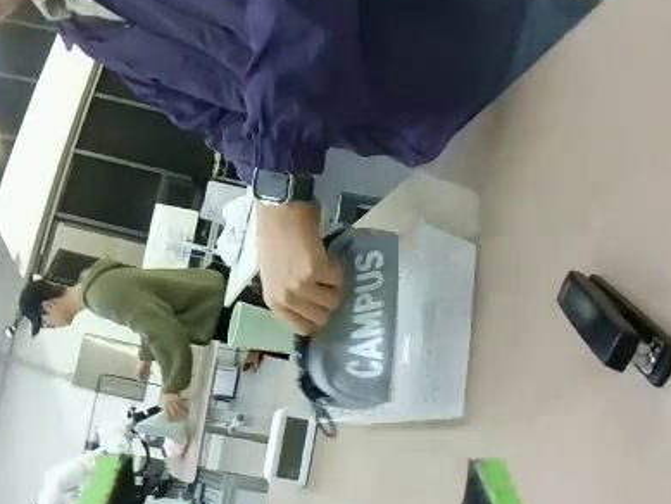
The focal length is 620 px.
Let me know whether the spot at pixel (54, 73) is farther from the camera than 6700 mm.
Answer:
No
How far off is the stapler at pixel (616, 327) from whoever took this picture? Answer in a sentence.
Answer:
Measured from the camera, the stapler at pixel (616, 327) is 376 mm away.
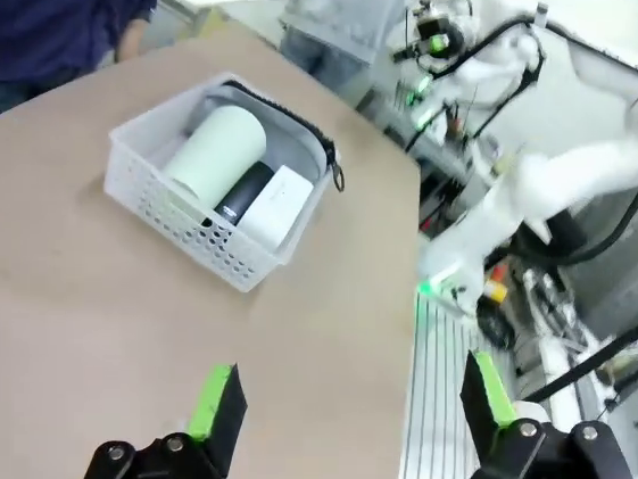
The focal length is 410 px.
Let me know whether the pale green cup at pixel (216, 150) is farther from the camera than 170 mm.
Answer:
Yes
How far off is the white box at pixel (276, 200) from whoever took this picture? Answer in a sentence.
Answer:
Measured from the camera, the white box at pixel (276, 200) is 441 mm away.
